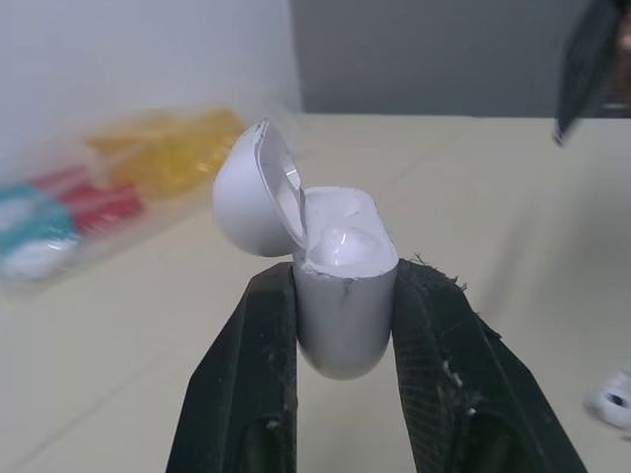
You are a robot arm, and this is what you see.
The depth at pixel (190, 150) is 500 mm.
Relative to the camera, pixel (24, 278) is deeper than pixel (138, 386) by 119 mm.
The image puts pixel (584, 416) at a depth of 184 mm.
